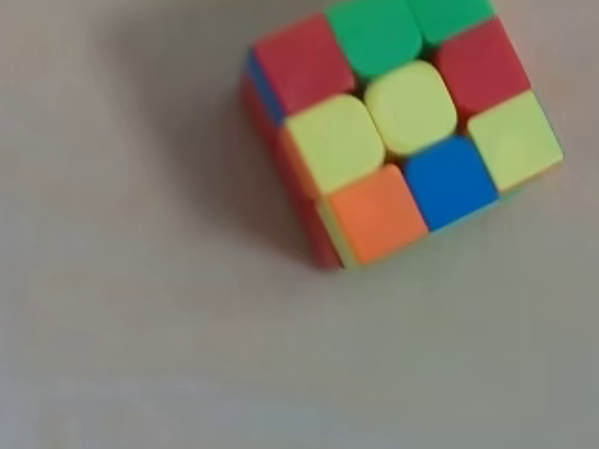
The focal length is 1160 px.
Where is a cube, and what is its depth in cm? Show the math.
Pixel: (400, 103)
Endpoints: (342, 1), (450, 226)
Span in pixels = √((450 − 342)² + (226 − 1)²) = 250 px
Actual span ≈ 5.5 cm
Depth = focal length × actual span ÷ span in pixels = 1160 × 5.5 ÷ 250 = 25.5 cm
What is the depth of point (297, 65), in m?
0.258
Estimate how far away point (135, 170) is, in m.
0.299
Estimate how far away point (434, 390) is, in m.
0.323
